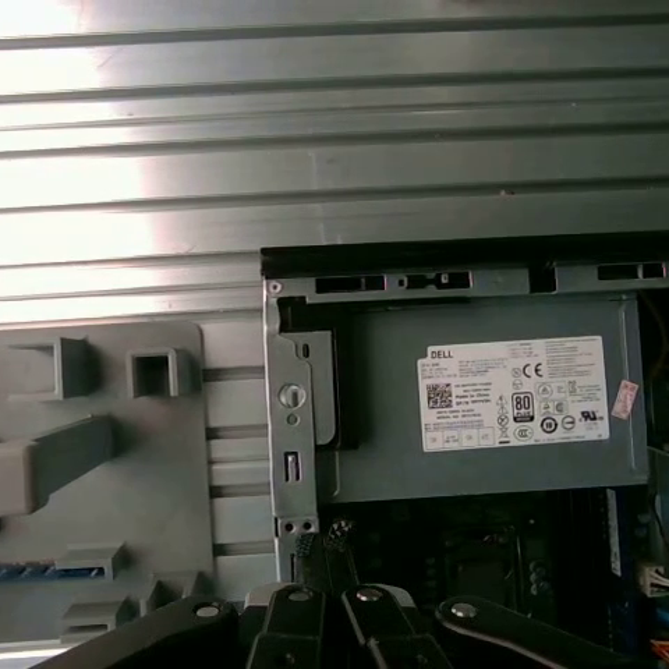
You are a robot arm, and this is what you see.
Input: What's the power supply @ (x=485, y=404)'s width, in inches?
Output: 3.0 in
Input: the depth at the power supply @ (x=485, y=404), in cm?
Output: 22.3 cm
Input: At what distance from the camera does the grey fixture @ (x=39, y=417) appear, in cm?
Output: 37.0 cm
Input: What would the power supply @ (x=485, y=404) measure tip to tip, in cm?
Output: 11.4 cm
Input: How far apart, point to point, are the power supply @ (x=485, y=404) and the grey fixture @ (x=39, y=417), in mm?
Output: 289 mm
